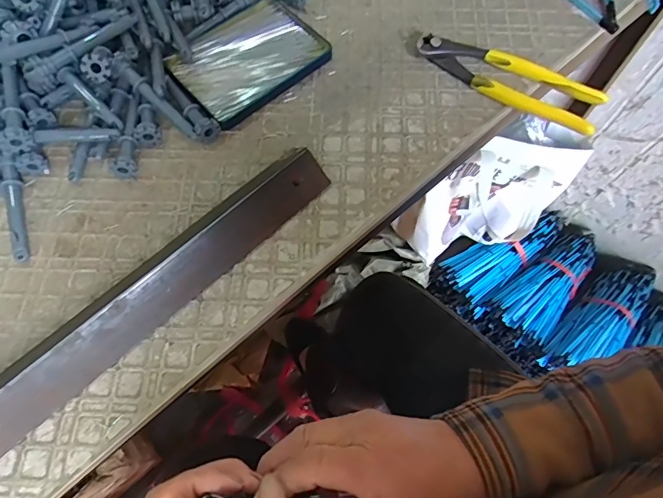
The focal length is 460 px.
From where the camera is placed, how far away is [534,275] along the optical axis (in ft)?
3.04

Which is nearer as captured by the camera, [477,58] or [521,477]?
[521,477]

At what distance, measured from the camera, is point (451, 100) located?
15.80 inches

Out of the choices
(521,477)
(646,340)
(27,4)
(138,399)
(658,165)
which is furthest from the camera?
(646,340)

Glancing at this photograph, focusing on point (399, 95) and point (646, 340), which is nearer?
point (399, 95)

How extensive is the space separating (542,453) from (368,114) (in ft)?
0.93

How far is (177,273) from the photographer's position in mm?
328

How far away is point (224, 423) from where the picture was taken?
1.01 meters

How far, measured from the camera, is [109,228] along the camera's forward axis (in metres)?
0.36

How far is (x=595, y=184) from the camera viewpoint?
900 millimetres

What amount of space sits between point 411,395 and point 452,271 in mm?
449

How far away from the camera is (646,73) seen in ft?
2.20

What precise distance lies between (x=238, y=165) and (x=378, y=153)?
11.7cm

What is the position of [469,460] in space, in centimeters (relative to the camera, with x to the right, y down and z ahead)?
(8.1, 12.4, 26.9)

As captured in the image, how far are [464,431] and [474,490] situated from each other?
33mm

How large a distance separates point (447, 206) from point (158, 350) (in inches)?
24.22

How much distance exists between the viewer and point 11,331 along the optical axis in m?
0.33

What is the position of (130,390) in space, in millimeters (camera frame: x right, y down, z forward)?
(-136, 96, 312)

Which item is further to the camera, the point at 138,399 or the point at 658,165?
the point at 658,165

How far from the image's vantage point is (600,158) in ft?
2.77

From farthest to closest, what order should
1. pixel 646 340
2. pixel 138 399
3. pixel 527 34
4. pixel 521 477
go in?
pixel 646 340
pixel 527 34
pixel 138 399
pixel 521 477

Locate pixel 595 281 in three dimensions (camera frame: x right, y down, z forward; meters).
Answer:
(0.557, 0.069, 0.968)

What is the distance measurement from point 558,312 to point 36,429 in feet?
2.86
